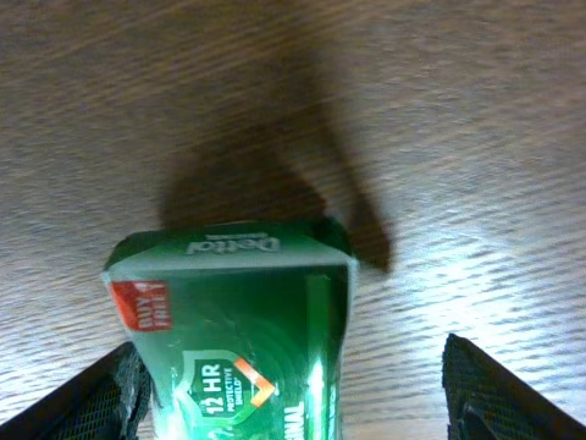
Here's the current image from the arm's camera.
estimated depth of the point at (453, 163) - 103 mm
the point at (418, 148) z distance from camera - 101 mm
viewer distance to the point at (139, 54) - 91 mm
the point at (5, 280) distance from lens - 114 mm
